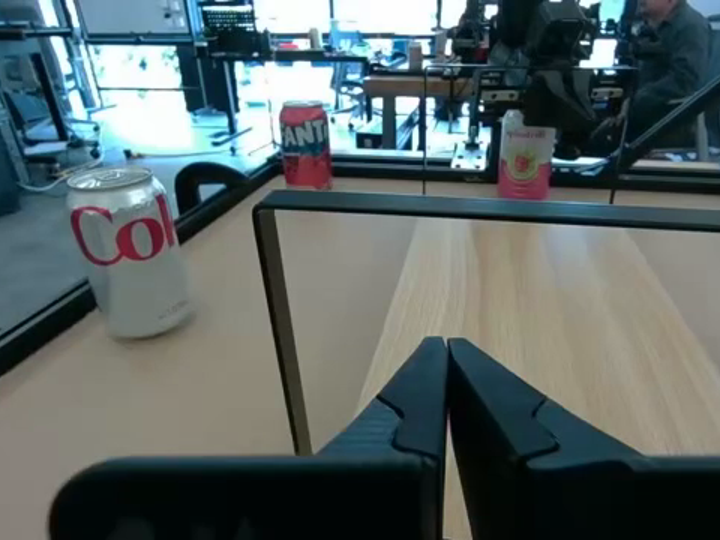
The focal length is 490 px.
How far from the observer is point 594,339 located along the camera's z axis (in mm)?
292

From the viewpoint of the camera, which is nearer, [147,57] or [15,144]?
[15,144]

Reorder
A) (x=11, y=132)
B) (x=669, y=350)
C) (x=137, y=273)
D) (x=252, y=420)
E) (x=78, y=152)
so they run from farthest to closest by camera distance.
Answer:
(x=78, y=152) > (x=11, y=132) > (x=137, y=273) > (x=252, y=420) > (x=669, y=350)

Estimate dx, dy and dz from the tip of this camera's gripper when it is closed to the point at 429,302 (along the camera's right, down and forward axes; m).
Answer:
(0.031, 0.003, 0.232)

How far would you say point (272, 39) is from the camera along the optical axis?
3.975 metres

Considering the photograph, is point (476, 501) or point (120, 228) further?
point (120, 228)

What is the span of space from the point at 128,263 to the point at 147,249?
0.054 feet

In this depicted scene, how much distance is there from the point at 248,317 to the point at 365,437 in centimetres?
38.6

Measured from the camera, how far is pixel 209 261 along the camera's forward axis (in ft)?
1.753

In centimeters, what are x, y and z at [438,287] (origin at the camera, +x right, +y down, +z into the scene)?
(5.9, 1.3, 35.8)

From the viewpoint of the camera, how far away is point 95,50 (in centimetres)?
448.3

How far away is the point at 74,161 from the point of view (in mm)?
4014

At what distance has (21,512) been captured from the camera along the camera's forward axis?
264 millimetres

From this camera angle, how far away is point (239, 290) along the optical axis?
1.568ft

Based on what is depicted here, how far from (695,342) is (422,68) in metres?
1.996

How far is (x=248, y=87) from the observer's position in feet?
14.106

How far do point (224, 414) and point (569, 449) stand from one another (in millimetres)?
301

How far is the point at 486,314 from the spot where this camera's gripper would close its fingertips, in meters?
0.225

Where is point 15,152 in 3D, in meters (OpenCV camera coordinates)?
(-2.301, -0.790, 3.431)

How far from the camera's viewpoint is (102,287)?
1.249 feet

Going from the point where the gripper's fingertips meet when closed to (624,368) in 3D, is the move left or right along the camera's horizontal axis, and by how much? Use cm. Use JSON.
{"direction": "right", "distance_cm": 13.3}

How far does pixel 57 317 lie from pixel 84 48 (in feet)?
16.356

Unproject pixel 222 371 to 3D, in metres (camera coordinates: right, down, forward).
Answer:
(-0.101, 0.075, 0.367)

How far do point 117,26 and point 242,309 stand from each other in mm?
4948

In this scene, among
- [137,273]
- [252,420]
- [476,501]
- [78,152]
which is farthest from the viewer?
[78,152]

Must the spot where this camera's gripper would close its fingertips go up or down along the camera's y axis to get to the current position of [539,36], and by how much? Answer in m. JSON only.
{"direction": "up", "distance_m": 0.277}

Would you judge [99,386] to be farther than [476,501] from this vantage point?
Yes
